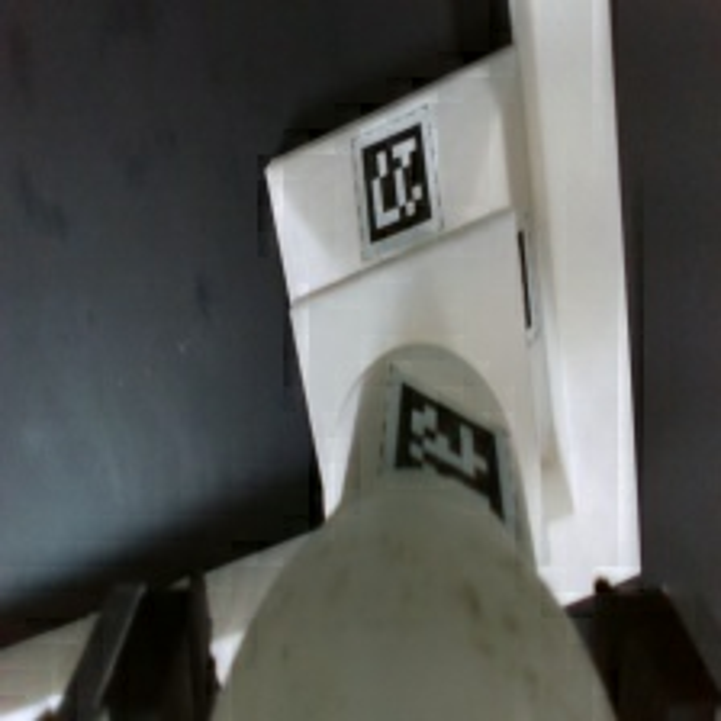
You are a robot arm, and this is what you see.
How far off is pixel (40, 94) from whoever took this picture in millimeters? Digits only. 183
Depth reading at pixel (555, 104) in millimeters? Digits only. 145
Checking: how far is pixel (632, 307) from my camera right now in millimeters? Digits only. 187
